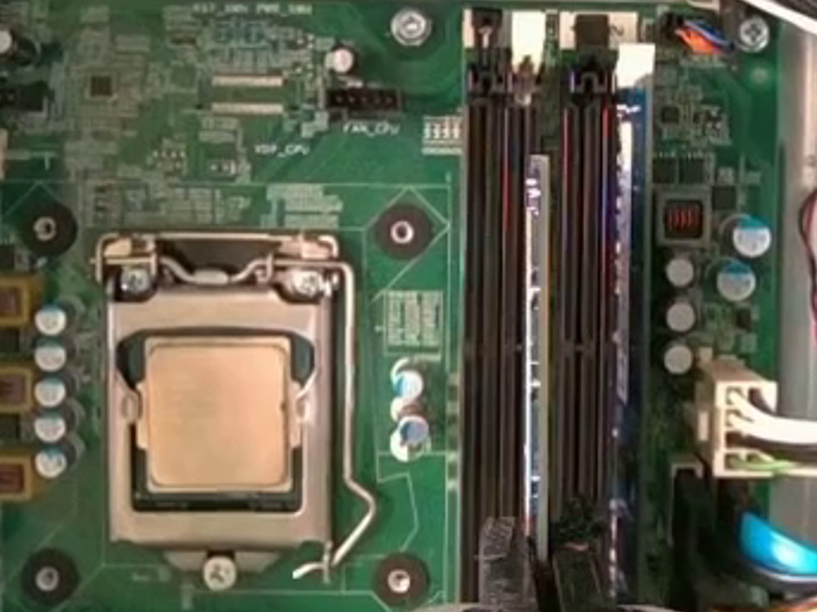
the CPU socket at column 232, row 334 est. width (inches): 2
the CPU socket at column 232, row 334 overall length (inches): 3
camera-to-CPU socket at column 232, row 334 distance (inches): 8
